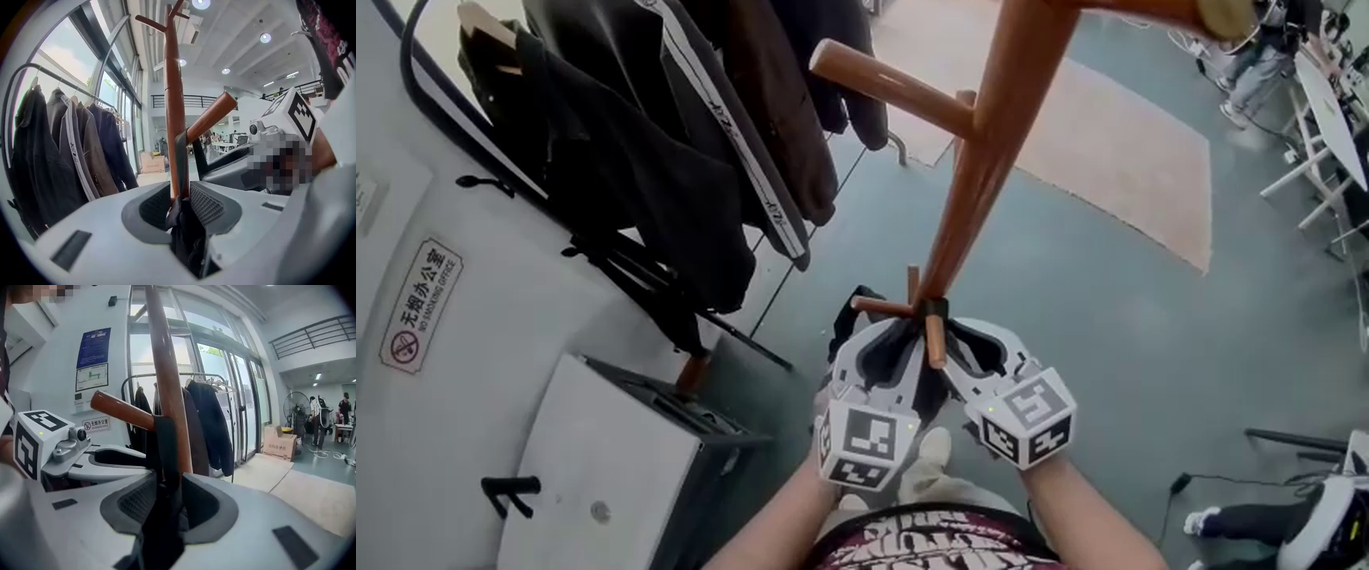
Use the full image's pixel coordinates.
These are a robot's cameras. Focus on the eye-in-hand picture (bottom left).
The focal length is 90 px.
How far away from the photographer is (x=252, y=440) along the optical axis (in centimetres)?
194.8

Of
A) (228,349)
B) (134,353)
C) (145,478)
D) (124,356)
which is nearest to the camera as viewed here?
(145,478)

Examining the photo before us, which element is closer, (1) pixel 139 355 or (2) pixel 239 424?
(1) pixel 139 355

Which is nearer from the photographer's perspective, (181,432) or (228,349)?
(181,432)

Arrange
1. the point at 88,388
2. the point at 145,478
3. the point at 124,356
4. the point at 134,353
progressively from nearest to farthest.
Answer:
1. the point at 145,478
2. the point at 88,388
3. the point at 124,356
4. the point at 134,353

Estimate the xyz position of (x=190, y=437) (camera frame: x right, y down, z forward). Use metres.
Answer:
(0.077, 0.061, 0.587)

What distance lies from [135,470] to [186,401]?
560 millimetres

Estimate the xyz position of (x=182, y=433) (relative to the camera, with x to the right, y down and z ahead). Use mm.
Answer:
(6, 8, 119)

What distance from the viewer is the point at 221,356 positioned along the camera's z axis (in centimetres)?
150.2

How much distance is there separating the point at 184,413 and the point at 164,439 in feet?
0.15

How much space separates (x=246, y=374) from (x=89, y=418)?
282.8 centimetres

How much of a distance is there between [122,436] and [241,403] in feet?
6.36

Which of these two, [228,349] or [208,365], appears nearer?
[208,365]

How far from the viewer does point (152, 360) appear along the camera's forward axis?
105.4 cm

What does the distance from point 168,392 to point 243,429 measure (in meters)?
2.02

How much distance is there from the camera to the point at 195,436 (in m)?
0.60

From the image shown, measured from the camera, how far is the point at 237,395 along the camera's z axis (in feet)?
5.24

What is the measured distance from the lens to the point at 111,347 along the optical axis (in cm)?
56.9

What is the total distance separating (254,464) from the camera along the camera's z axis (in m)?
1.62

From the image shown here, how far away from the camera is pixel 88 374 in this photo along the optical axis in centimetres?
51.9

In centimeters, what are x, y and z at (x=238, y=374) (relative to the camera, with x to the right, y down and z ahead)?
(120.3, -104.3, 159.2)

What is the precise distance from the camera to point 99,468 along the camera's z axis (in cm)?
8.2

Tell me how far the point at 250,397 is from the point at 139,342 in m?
2.34
